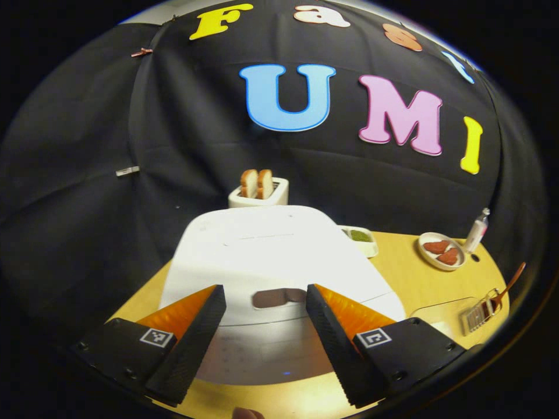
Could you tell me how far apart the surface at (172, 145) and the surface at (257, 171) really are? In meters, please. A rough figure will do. Looks like 0.38 meters.
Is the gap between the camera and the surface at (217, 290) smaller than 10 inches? Yes.
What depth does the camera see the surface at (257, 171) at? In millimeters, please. It's about 635 millimeters away.
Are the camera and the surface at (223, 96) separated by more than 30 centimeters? Yes.
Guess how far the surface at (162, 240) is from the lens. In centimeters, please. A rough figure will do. It's roughly 75 centimeters from the lens.
